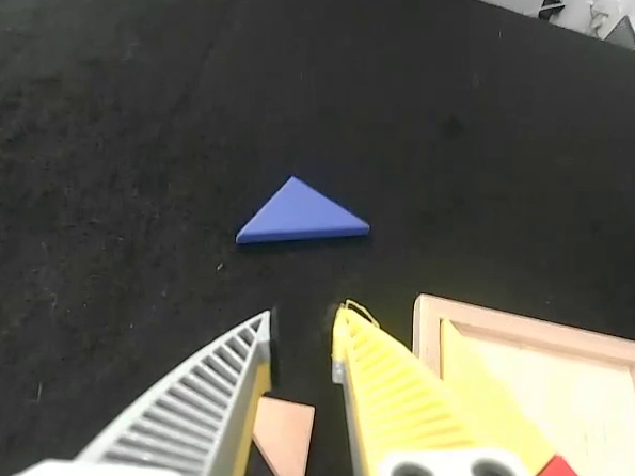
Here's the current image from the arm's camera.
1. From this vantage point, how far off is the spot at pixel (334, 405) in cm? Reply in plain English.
20.0cm or so.
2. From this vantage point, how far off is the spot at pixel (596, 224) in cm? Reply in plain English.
28.9cm or so.
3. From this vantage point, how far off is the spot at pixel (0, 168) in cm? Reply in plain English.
23.1cm or so.
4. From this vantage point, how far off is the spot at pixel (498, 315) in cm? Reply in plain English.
23.6cm or so.
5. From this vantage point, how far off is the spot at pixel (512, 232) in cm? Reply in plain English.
27.3cm or so.
